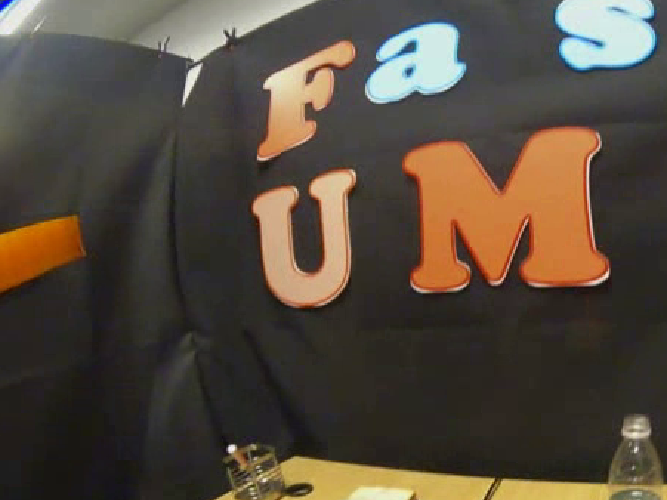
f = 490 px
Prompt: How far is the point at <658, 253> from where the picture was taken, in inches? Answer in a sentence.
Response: Along the camera's viewing axis, the point at <658, 253> is 23.9 inches out.

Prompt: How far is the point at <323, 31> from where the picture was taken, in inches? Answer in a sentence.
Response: Along the camera's viewing axis, the point at <323, 31> is 40.1 inches out.

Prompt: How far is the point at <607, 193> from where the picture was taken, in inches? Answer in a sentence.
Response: Along the camera's viewing axis, the point at <607, 193> is 26.2 inches out.

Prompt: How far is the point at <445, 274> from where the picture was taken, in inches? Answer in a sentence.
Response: Along the camera's viewing axis, the point at <445, 274> is 31.5 inches out.

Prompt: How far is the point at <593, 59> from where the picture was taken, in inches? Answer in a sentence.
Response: Along the camera's viewing axis, the point at <593, 59> is 27.4 inches out.

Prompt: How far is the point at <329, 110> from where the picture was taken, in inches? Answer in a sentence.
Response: Along the camera's viewing axis, the point at <329, 110> is 38.5 inches out.

